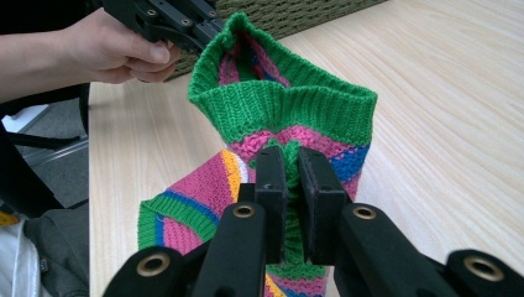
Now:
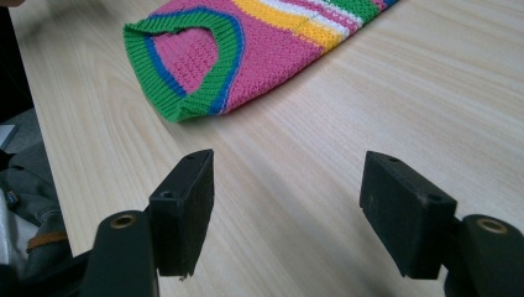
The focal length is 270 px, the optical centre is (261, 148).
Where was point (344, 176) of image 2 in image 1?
out of view
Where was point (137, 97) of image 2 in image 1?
hidden
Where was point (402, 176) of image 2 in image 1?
on the gripper
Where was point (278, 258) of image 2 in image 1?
out of view
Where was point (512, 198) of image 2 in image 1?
out of view
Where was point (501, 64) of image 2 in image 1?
out of view
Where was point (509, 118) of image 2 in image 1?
out of view
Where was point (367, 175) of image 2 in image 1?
on the gripper
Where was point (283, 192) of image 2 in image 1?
out of view
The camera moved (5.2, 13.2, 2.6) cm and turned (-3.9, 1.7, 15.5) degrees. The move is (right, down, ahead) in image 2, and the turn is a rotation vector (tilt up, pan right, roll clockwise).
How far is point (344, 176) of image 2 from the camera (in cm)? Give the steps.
Same point in image 1: out of view, so can't triangulate
Depth by eye: about 12.7 cm
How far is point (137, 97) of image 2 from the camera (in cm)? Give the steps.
Same point in image 1: hidden, so can't triangulate
Depth by eye: about 20.3 cm
